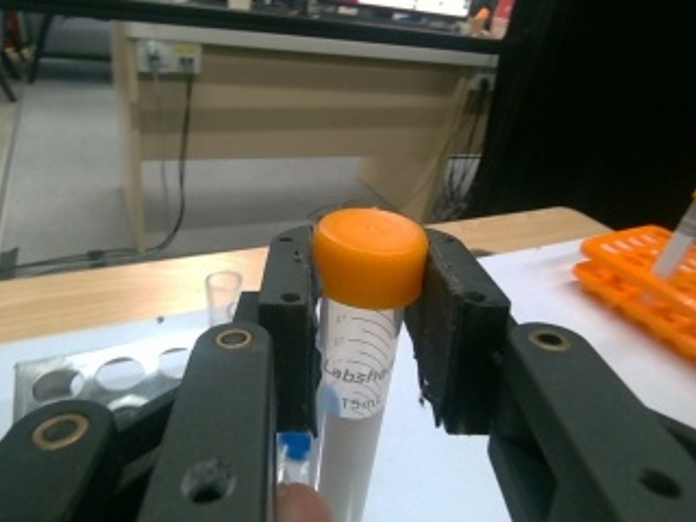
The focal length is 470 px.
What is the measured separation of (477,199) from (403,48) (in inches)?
21.73

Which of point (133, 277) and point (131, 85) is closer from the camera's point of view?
point (133, 277)

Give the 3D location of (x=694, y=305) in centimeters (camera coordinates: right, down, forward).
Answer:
(26.7, 3.4, 38.4)

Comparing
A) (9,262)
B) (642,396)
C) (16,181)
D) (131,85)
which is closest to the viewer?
(642,396)

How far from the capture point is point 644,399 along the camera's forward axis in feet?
1.148

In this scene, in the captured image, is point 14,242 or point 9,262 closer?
point 9,262

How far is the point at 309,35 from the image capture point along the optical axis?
132.7 centimetres

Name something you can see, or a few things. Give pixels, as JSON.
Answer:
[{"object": "orange screw cap", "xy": [370, 259]}]

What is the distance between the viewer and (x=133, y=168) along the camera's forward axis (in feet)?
4.719

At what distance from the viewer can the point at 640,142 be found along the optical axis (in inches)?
47.48

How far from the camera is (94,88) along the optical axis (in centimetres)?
323.0

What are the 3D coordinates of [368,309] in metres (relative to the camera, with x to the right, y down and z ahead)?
(0.004, 0.010, 0.095)

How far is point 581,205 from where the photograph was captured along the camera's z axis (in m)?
1.391

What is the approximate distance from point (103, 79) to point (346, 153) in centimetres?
270.5

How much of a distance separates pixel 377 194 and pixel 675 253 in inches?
76.90

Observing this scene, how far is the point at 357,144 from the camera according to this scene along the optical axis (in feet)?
5.768

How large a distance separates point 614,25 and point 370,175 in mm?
1258

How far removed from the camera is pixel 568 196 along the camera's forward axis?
1426 mm
